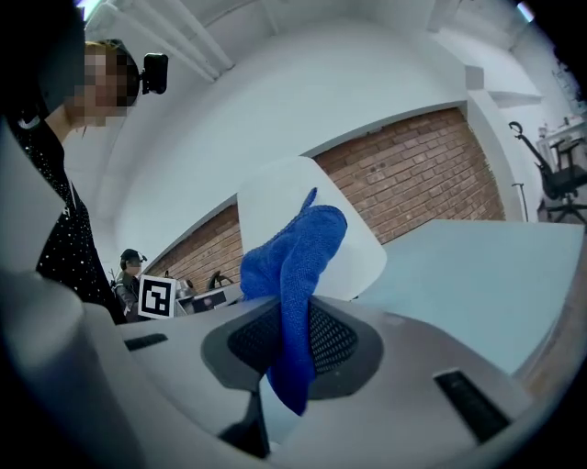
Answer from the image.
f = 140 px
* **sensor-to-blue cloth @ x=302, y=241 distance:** 10.5 cm.
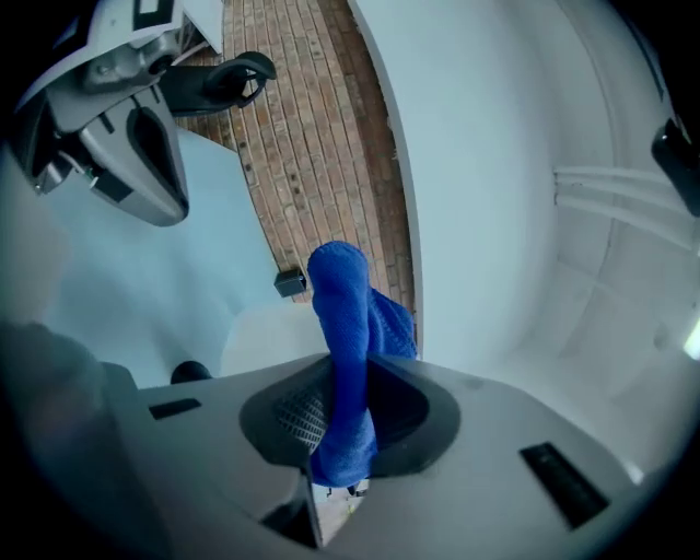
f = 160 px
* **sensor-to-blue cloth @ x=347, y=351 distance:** 9.4 cm.
